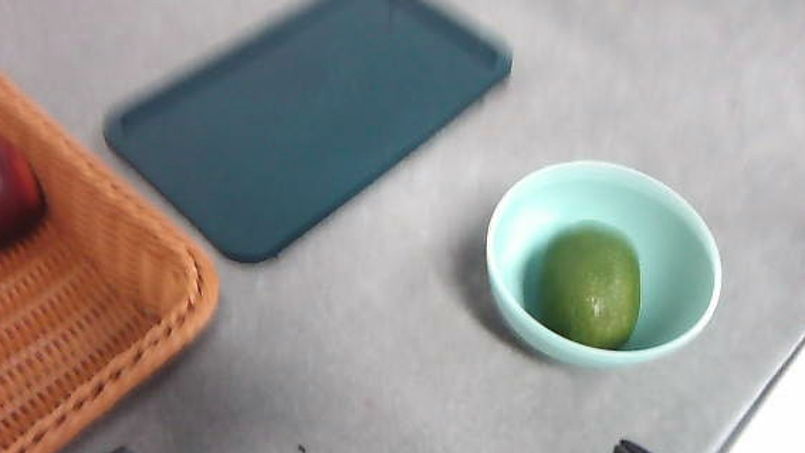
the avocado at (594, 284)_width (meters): 0.051
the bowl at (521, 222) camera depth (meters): 0.405
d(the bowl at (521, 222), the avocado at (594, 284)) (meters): 0.078
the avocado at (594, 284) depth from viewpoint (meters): 0.344
